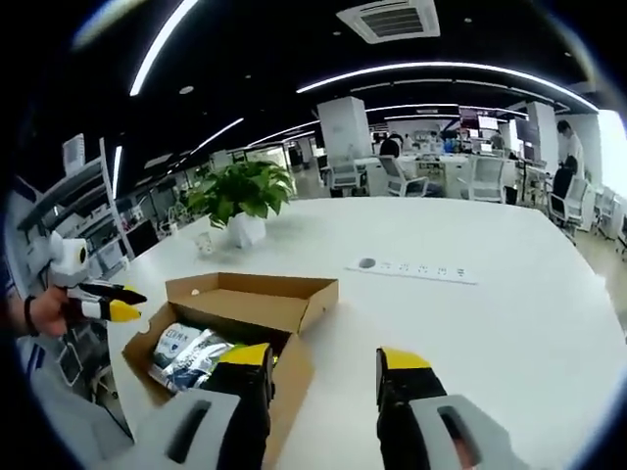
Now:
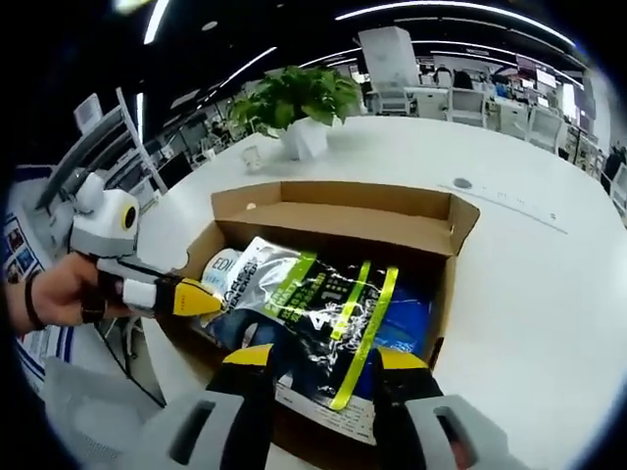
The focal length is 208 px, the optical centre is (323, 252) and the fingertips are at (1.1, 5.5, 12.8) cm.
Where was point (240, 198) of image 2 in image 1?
[187, 285]
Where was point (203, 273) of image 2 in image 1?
[159, 339]
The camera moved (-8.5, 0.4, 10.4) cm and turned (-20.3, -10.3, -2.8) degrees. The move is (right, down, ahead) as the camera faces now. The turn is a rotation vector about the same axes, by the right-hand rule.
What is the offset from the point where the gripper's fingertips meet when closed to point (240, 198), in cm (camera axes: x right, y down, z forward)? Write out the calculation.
Match in image 1: (187, 285)
Lens distortion: too large to triangulate
Depth: about 30.1 cm
Right of the camera: about -13.2 cm
Down from the camera: about -8.6 cm
Offset = (right, down, depth) - fingertips = (-13.2, -8.6, 30.1) - (1.1, 5.5, 12.8) = (-14.3, -14.1, 17.3) cm
If I closed now, would that point be between the fingertips? no
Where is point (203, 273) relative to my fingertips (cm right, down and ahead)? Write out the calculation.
Match in image 1: (159, 339)
Lens distortion: too large to triangulate
Depth: about 23.6 cm
Right of the camera: about -15.6 cm
Down from the camera: about 2.7 cm
Offset = (right, down, depth) - fingertips = (-15.6, 2.7, 23.6) - (1.1, 5.5, 12.8) = (-16.7, -2.8, 10.8) cm
If I closed now, would that point be between the fingertips? no
